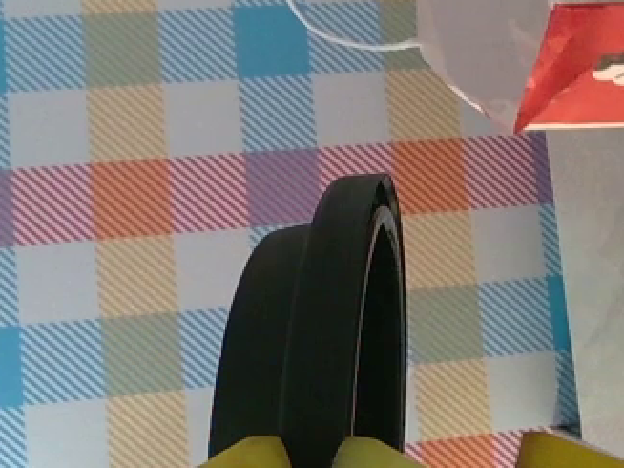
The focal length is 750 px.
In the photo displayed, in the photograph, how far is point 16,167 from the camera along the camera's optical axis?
0.838 meters

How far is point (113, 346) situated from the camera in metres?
0.841

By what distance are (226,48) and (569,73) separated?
62.7 cm

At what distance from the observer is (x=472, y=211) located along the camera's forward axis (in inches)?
35.50

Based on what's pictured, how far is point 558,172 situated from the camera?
827 millimetres

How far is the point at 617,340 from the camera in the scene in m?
0.739

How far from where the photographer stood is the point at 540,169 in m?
0.917

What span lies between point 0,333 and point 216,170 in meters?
0.299

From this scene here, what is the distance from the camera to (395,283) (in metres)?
0.167

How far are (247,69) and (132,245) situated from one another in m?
0.244

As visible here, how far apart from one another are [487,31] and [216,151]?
1.906 ft

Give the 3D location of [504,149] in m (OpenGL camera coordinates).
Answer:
(0.234, 0.103, -0.912)

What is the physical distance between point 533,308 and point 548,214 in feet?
0.377

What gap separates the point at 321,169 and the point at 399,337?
28.12 inches

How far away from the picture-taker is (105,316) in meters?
0.842

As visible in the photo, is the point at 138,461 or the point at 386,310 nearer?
the point at 386,310

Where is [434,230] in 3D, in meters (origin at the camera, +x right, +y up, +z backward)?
(0.145, 0.005, -0.894)

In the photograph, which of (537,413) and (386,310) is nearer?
(386,310)

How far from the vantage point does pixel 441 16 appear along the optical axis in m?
0.364

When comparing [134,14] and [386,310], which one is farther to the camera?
[134,14]

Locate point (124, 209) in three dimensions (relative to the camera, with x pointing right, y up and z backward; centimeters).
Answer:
(-21.3, 2.9, -85.1)
